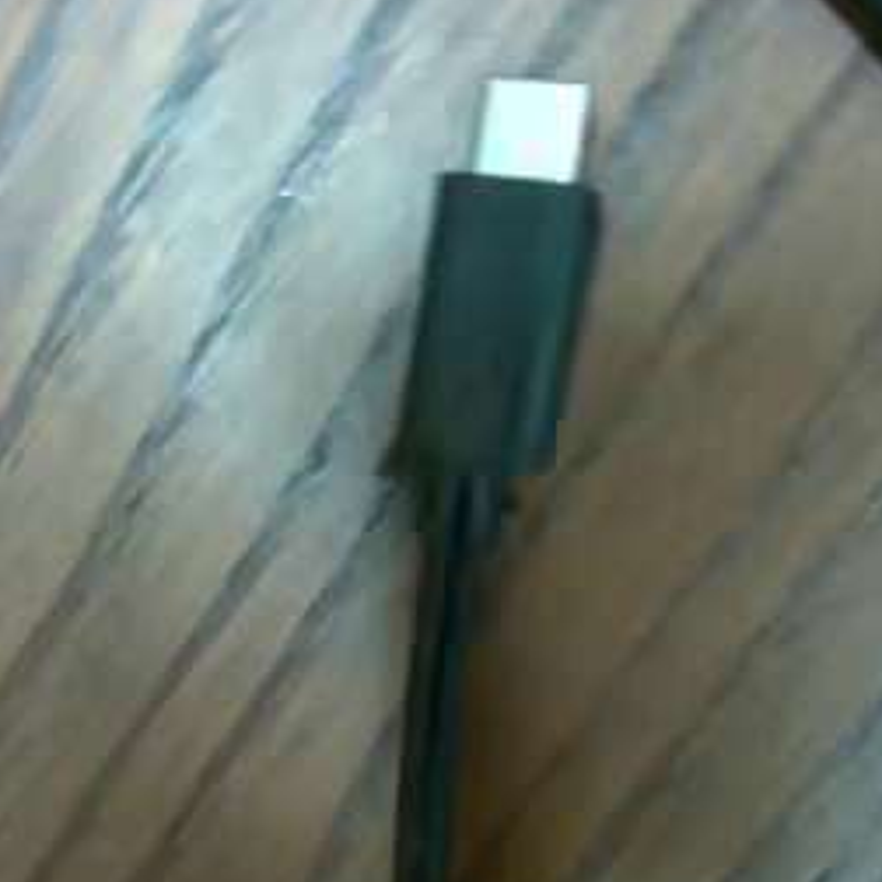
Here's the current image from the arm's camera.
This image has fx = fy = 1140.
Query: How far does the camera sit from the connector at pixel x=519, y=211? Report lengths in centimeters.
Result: The depth is 8.4 cm.
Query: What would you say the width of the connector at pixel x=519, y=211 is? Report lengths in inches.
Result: I'd put it at 0.5 in.
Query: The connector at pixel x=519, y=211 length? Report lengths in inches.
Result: around 1.2 in
